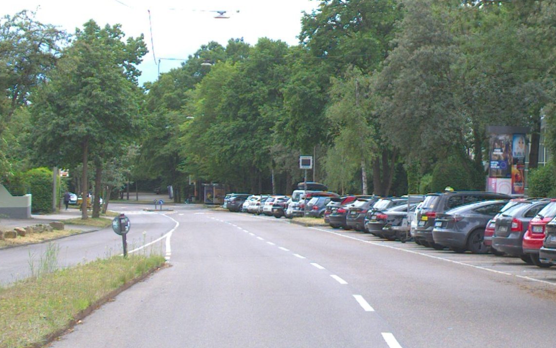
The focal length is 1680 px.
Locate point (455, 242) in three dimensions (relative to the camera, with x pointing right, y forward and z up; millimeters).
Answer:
(4667, 44152, -1776)

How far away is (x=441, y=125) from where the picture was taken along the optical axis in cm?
6624

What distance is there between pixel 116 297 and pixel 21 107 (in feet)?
91.0

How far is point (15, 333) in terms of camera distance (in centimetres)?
1573

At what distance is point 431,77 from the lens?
216ft

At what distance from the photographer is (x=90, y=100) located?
79032mm

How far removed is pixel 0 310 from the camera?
18742 mm

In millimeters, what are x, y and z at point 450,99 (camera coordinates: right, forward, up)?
(6852, 66486, 2929)

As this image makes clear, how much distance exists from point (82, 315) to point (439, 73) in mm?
49064

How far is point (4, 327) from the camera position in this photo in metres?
16.4

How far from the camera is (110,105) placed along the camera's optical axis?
79556mm

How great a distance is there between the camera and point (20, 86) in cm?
4785

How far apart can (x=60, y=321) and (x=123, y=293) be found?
213 inches

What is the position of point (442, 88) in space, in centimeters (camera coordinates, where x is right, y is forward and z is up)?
(645, 6553, 333)

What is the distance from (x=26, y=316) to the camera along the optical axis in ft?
58.7

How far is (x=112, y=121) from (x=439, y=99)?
19.8 m
